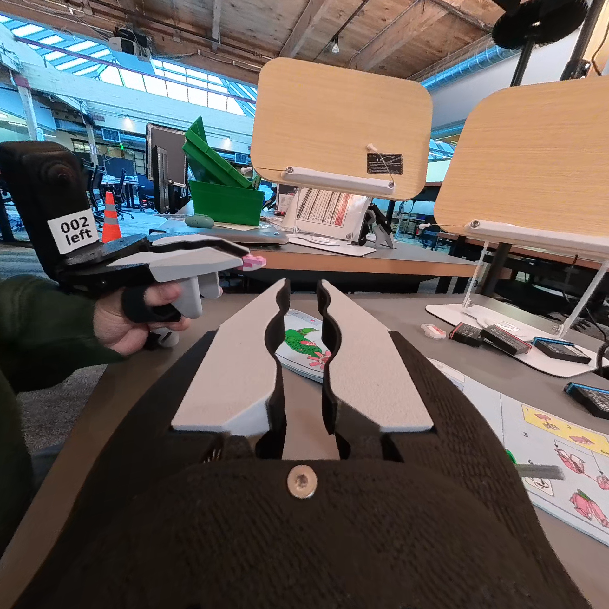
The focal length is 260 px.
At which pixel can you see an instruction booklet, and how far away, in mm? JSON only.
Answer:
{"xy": [303, 346], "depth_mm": 311}

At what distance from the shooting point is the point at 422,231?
12.612 ft

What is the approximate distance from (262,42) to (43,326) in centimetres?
626.4

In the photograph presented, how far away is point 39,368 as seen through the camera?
0.756ft

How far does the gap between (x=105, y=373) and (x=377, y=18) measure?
547.4 cm

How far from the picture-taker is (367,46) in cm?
422.9

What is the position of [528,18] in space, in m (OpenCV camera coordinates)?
(1.201, -1.532, 1.367)

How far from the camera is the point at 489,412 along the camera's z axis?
0.24 m

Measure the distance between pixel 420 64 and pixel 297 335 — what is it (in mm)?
6026

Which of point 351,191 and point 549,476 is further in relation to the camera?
point 351,191

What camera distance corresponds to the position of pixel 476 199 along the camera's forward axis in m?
0.42

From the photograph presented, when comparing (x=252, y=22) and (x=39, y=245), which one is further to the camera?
(x=252, y=22)

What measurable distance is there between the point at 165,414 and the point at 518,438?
0.28 meters

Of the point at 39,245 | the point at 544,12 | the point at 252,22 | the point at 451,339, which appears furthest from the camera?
the point at 252,22

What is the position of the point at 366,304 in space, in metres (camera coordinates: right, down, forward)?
(0.116, 0.000, 0.480)

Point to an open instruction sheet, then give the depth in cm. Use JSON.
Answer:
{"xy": [566, 461], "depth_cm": 20.4}

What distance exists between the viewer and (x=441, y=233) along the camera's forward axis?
2.04 metres

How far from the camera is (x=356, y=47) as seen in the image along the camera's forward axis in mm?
4318

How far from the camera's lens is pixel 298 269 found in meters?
0.47
